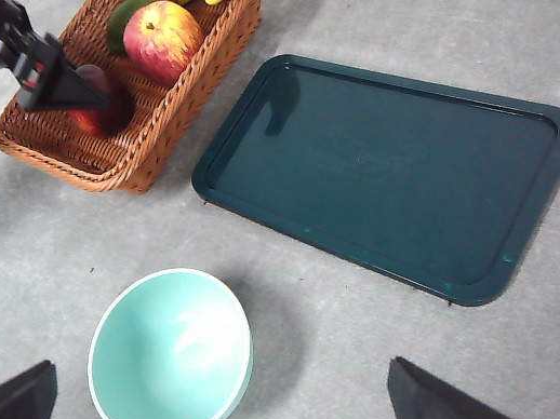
Q: Measure how far the plum at x=116, y=113 is from the gripper's fingertips. Measure in centimetres. Answer in JSON.
A: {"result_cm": 41.1}
Q: How far to the side of the end effector does the basket at x=101, y=162 lie? Measure in centimetres. Answer in JSON. Positive means right.
A: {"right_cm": -12.3}
Q: Estimate the straight-line distance from the gripper tips to the dark tray at x=387, y=174. Measure in centimetres. Answer in JSON.
A: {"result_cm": 30.1}
Q: How far ahead of the fingertips is the basket at x=101, y=162, measured along the gripper's pointing direction? Measure in centimetres. Answer in JSON.
A: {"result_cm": 39.2}
